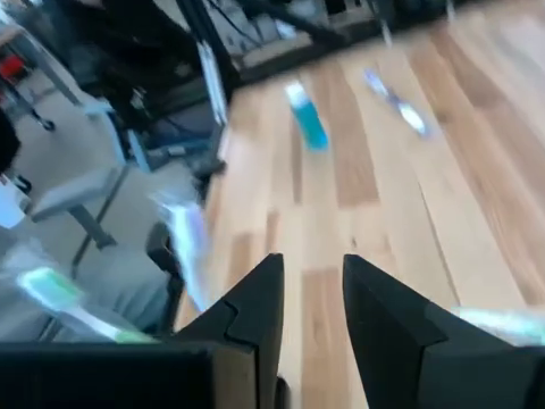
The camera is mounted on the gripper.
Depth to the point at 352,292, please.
9.1 centimetres
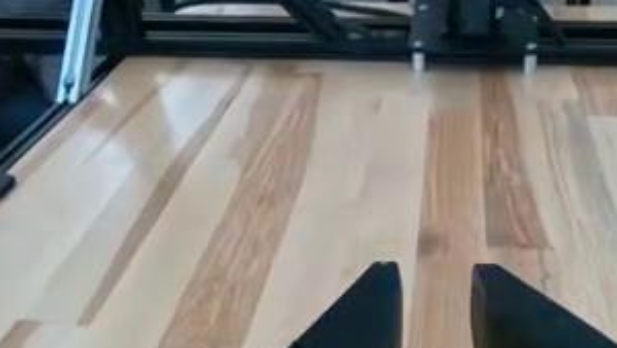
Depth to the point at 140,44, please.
72.1 centimetres
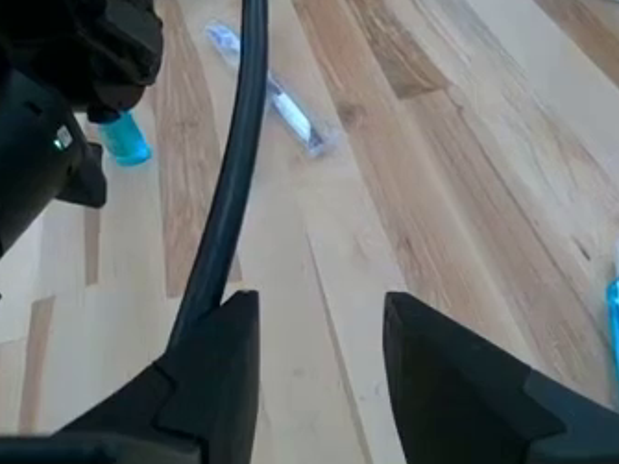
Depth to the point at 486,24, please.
46.6 centimetres
